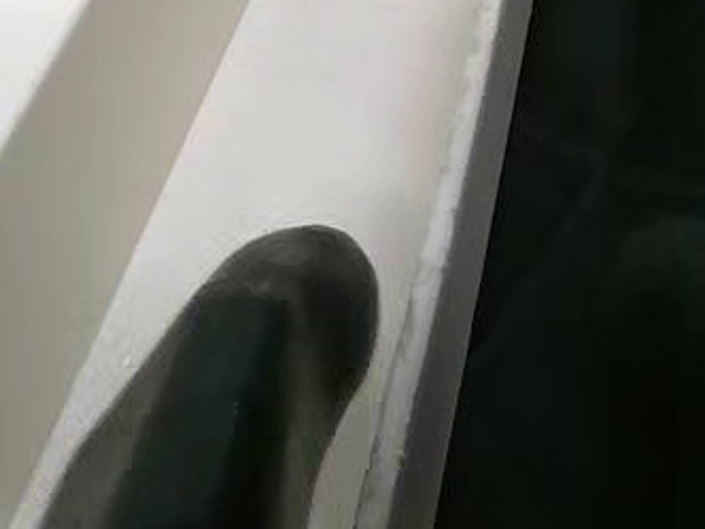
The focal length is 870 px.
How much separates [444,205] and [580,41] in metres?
0.085

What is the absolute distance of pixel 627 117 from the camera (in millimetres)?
152

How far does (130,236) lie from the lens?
153 mm

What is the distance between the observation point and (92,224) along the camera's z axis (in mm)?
141

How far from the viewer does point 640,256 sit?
0.296 feet

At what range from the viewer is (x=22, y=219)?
0.123 meters

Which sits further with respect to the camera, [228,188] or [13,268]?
[228,188]

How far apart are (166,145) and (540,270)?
0.250 ft

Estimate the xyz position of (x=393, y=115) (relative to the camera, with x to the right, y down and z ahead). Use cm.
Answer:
(0.8, -2.9, 16.3)

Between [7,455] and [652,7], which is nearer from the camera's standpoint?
[7,455]

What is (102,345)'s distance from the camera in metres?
0.144

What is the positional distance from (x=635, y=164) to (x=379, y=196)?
0.046 meters

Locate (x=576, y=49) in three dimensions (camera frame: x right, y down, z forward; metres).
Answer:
(0.045, -0.043, 0.165)

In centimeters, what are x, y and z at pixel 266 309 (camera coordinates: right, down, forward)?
(-0.7, 0.4, 7.4)

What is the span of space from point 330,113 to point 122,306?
2.18 inches

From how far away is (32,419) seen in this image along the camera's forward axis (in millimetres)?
130

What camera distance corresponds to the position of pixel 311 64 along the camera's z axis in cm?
17.9

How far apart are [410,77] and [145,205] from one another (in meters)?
0.057

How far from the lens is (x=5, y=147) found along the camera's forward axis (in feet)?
0.400

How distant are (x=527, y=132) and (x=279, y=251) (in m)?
0.082
